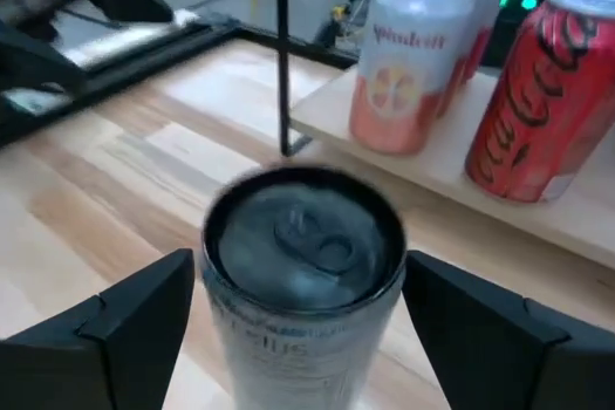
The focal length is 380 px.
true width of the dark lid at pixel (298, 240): 4.3 cm
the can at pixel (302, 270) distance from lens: 9.4 cm
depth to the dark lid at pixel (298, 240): 9.9 cm
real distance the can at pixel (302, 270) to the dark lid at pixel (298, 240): 0.9 cm
